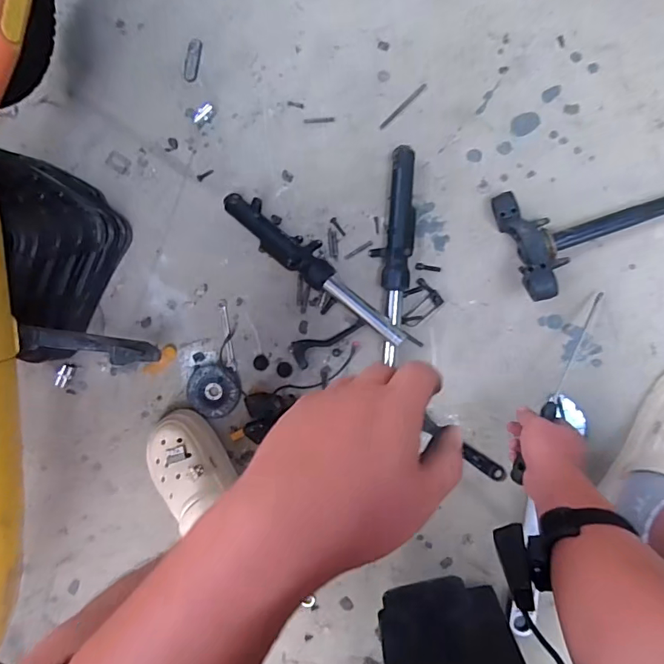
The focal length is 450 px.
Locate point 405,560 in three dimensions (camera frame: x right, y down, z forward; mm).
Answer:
(113, 353, 703)

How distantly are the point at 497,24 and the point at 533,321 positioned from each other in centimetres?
46.1

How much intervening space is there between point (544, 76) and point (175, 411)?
0.782 metres

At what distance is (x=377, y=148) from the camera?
0.725 metres

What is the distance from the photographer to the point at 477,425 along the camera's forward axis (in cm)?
69.3

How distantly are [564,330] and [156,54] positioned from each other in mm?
813

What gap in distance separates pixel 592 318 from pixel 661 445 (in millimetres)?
190

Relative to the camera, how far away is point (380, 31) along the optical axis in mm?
729

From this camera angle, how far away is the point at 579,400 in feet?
2.219

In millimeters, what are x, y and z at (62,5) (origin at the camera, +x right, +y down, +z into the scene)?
(-457, -555, 772)

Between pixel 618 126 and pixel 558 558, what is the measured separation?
2.046 ft

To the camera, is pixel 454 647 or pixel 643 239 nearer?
pixel 454 647

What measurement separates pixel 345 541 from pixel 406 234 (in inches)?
21.52

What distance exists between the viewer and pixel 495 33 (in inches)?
27.59

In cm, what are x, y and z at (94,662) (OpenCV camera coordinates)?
(-9.4, 13.1, 18.1)

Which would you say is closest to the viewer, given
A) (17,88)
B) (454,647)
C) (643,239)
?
(454,647)

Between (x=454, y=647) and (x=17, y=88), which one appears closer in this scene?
(x=454, y=647)

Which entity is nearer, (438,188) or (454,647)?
(454,647)

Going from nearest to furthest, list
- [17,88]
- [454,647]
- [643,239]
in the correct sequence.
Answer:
[454,647]
[643,239]
[17,88]

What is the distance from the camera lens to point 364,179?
0.729m

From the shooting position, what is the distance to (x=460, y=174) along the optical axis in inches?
27.70

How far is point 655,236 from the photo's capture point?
2.183 feet

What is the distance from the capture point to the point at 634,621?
29.4 cm
